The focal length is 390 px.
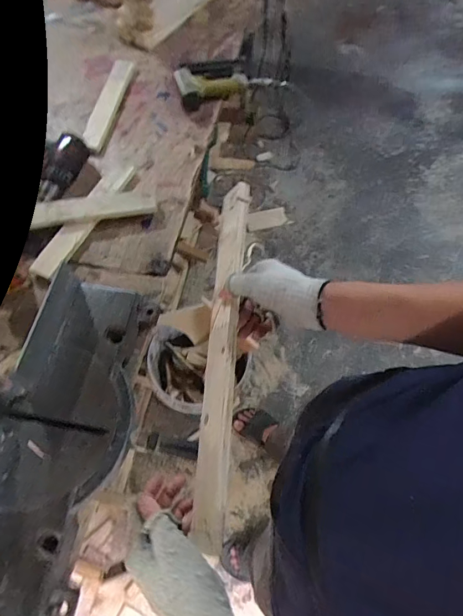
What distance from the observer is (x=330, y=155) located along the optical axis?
175.3cm

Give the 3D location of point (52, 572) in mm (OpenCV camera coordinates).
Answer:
(-217, 322, 476)

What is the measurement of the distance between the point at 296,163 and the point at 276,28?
73.5cm

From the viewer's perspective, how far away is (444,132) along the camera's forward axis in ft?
5.793

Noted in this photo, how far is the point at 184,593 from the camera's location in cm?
33.2

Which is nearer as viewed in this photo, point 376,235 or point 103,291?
point 103,291

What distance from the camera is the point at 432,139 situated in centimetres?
175.8

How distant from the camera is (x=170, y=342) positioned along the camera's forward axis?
3.900ft

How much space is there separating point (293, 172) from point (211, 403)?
4.991ft

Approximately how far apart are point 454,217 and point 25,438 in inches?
67.84

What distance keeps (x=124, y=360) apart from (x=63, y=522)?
229 millimetres

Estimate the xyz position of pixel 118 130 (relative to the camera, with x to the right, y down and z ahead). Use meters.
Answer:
(-0.249, -0.390, 0.862)

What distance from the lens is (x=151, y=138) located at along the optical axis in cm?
85.4

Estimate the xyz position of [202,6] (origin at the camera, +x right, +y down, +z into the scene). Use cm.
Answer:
(-7.7, -81.1, 105.2)

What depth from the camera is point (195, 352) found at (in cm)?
116.4

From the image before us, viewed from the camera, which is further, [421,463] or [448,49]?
[448,49]

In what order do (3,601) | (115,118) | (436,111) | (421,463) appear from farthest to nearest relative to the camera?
(436,111) > (115,118) > (3,601) > (421,463)

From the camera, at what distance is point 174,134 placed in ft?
2.814

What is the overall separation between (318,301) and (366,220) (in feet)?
4.466

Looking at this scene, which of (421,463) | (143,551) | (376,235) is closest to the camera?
(421,463)

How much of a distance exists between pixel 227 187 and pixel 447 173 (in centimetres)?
95.9

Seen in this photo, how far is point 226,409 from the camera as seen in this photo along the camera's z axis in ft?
1.468

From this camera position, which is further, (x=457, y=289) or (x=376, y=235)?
(x=376, y=235)
